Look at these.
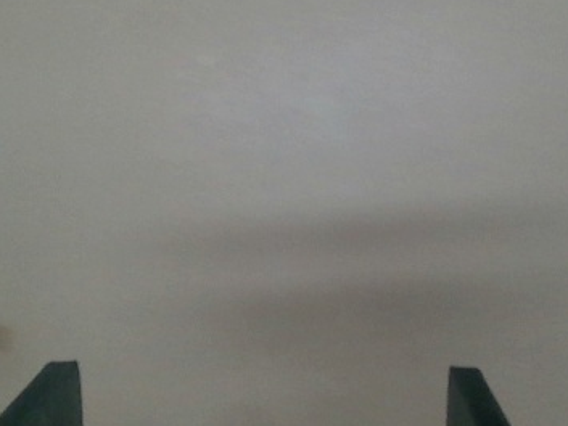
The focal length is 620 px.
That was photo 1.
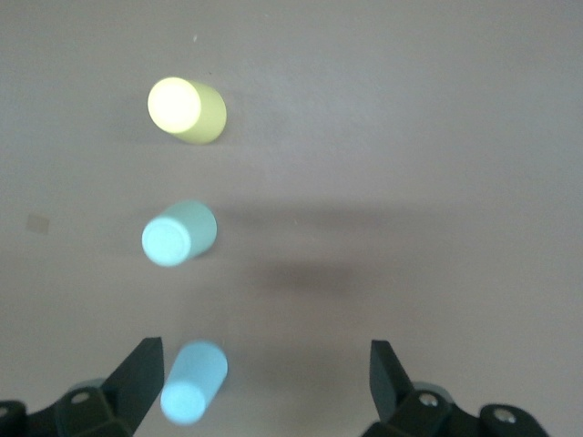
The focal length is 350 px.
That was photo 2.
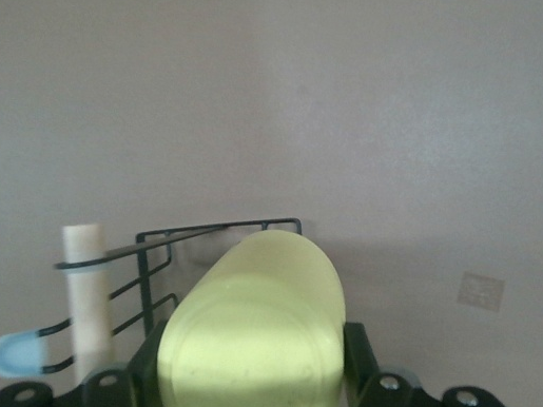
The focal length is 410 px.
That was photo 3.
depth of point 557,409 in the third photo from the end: 57.1 cm
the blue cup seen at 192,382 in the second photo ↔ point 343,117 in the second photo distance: 37.4 cm
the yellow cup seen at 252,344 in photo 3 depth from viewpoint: 12.5 cm
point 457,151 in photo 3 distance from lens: 29.3 cm
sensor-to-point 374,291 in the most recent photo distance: 30.6 cm
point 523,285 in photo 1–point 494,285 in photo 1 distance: 2.6 cm
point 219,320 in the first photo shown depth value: 59.2 cm
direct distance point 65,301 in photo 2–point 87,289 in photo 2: 4.1 cm
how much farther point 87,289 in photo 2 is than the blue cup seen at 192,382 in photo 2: 7.4 cm
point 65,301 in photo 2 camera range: 50.2 cm
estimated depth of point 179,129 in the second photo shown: 37.6 cm
